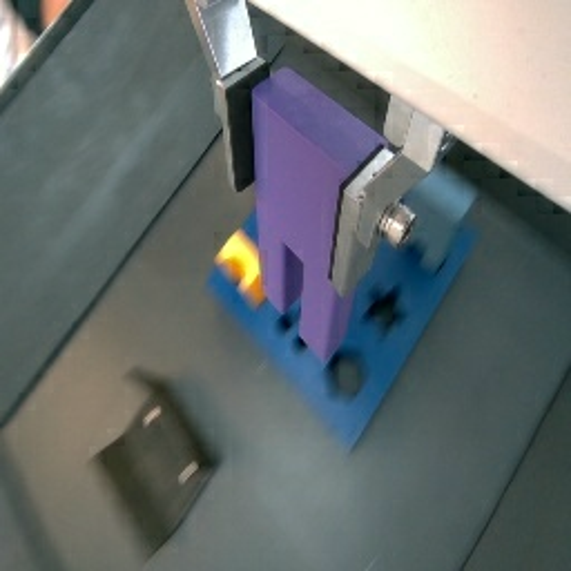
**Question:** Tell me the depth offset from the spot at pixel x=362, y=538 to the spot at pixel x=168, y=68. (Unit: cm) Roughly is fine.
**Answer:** Approximately 12 cm

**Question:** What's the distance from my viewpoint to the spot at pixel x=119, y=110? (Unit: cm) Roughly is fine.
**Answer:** Approximately 50 cm

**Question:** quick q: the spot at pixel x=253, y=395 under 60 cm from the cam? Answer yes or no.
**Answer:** Yes

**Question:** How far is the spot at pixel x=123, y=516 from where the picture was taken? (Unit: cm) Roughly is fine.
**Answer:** Approximately 45 cm

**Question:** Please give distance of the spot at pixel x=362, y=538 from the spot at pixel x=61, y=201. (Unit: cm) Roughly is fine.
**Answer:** Approximately 51 cm

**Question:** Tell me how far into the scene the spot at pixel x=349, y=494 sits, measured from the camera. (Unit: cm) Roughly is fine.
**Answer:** Approximately 40 cm

